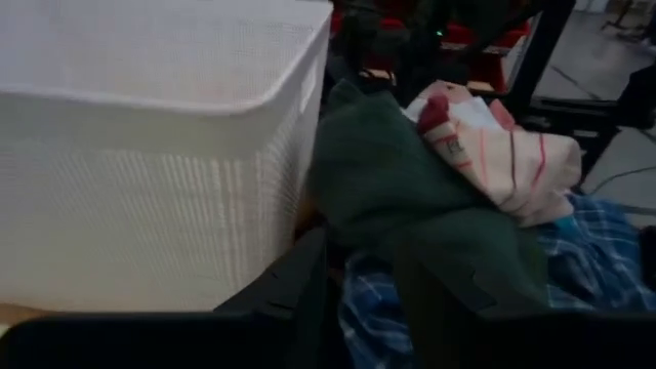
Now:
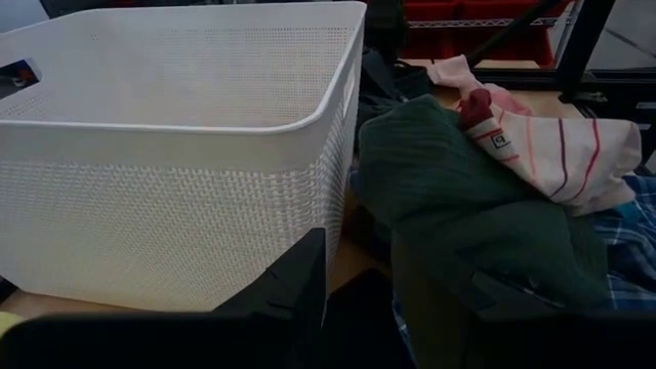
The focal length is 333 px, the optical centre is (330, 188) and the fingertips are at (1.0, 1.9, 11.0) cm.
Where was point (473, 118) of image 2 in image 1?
[430, 122]
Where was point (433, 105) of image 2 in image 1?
[391, 104]
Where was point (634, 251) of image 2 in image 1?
[571, 262]
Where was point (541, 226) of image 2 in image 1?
[490, 233]
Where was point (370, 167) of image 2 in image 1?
[325, 163]
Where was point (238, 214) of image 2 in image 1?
[175, 206]
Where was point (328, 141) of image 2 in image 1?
[280, 132]
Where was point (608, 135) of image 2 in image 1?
[552, 151]
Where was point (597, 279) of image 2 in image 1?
[539, 288]
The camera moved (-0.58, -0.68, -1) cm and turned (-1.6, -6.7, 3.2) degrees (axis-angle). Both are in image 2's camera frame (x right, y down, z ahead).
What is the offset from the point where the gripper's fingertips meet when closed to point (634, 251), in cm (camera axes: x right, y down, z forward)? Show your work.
Same point in image 1: (571, 262)
Lens distortion: small
With the camera's turn undone = (571, 262) rotated by (1.6, 6.7, -3.2) degrees = (639, 243)
Disparity in y = 243 - 251 = -8 px, too small to triangulate
Estimated depth ≈ 22.7 cm
Right of the camera ≈ 21.0 cm
Down from the camera ≈ 4.4 cm
Offset = (right, down, depth) - fingertips = (21.0, 4.4, 22.7) - (1.0, 1.9, 11.0) = (20.0, 2.5, 11.7) cm
Between the fingers? no
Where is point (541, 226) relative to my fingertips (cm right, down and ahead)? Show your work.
Same point in image 1: (490, 233)
Lens distortion: small
With the camera's turn undone = (490, 233) rotated by (1.6, 6.7, -3.2) degrees = (543, 216)
Disparity in y = 216 - 226 = -10 px
Pixels from centre = 216 - 188 = 28 px
Depth = (focal length · move down - pixels from centre · move ahead) / disparity = (333 · (-0.68) - 28 · (-1)) / (-10) = (-226.44 - (-28)) / (-10) = -198.44 / (-10) = 19.8 cm
Right of the camera ≈ 12.7 cm
Down from the camera ≈ 2.3 cm
Offset = (right, down, depth) - fingertips = (12.7, 2.3, 19.8) - (1.0, 1.9, 11.0) = (11.7, 0.4, 8.8) cm
Between the fingers? no
